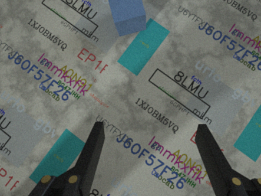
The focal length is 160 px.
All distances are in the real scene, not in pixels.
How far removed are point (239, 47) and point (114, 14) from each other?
181mm

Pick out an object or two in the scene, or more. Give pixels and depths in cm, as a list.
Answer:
- cube [127, 10]: 19.8 cm

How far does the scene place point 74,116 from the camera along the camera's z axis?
0.789 feet

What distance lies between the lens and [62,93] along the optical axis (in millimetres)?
244

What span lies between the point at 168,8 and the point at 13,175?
32.1cm

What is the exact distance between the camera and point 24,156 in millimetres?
245

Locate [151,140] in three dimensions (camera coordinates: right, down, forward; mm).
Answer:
(30, 58, 228)

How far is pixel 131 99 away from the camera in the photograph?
0.765 ft

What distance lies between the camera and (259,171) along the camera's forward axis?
0.211 m

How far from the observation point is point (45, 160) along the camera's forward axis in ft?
0.793

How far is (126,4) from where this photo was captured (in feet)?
0.653

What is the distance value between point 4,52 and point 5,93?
0.060 meters

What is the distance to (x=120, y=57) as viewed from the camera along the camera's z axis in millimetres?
238

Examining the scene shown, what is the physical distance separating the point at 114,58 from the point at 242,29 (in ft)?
0.631

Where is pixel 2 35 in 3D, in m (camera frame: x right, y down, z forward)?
(-0.188, -0.094, 0.258)
